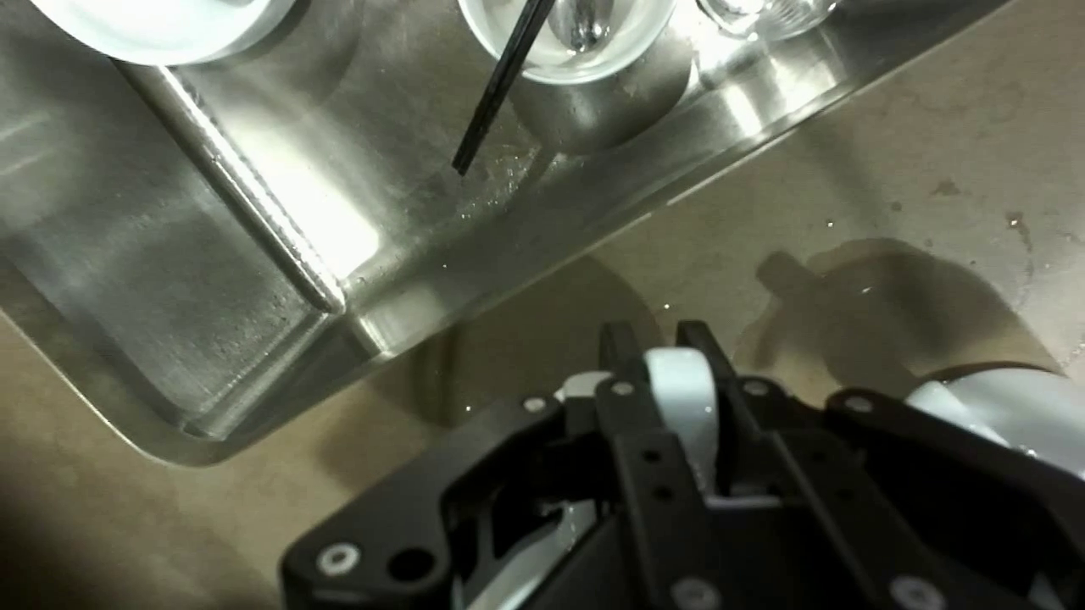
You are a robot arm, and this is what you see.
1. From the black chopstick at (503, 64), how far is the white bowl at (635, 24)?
9.0 cm.
